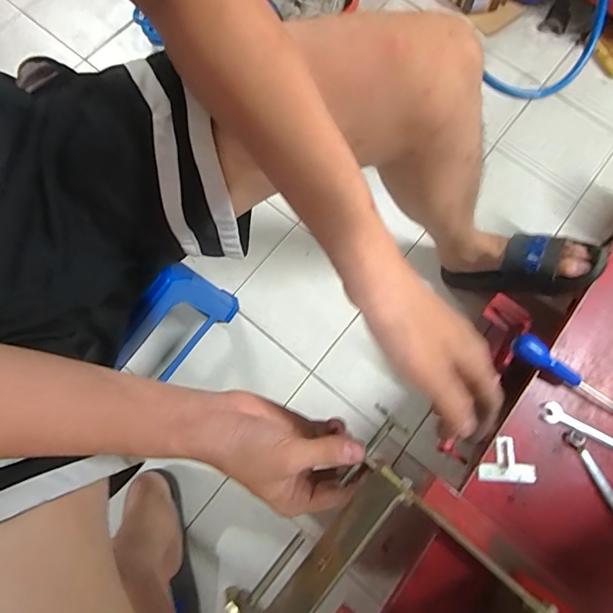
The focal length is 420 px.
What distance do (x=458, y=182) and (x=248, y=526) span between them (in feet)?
1.985

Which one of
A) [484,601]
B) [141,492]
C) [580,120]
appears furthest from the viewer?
[580,120]

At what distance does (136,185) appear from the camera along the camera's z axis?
0.378 metres

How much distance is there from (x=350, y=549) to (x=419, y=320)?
146 millimetres

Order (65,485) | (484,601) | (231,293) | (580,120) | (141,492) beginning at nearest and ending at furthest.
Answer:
(65,485), (484,601), (141,492), (231,293), (580,120)

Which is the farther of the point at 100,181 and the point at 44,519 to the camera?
the point at 100,181

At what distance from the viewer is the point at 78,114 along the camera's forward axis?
0.349m

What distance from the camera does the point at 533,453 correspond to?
53.8cm

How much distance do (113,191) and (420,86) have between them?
0.277 m

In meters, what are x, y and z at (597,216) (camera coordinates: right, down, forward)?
(0.565, -0.177, 0.800)

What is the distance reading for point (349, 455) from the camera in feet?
0.997

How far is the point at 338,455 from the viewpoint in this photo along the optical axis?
30.0cm

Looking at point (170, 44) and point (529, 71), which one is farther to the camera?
point (529, 71)

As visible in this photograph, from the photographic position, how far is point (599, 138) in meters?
0.838

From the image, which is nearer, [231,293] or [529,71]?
[231,293]

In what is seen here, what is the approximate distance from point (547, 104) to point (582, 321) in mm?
536

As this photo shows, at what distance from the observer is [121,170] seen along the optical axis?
1.196 feet

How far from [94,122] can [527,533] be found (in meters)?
0.655

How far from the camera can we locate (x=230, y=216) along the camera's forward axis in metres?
0.404

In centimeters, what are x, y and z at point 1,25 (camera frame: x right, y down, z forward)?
(-67.6, -62.3, 88.4)

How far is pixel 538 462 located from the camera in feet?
1.751

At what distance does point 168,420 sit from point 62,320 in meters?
0.179

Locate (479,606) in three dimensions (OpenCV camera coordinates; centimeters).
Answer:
(19.8, 34.2, 49.9)
